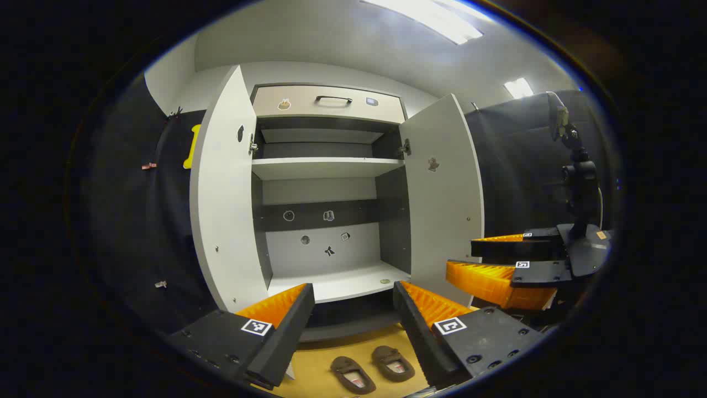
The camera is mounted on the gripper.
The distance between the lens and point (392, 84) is 1.903 meters.
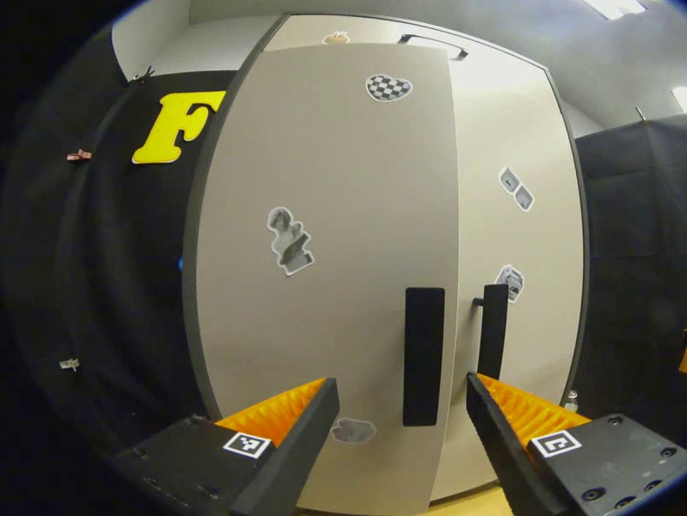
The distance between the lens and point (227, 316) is 0.240 meters.
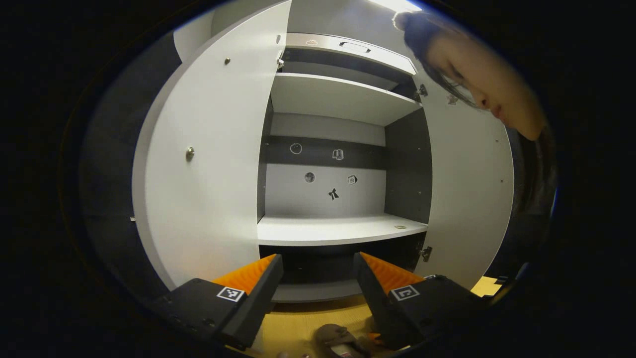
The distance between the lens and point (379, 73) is 0.450 meters.
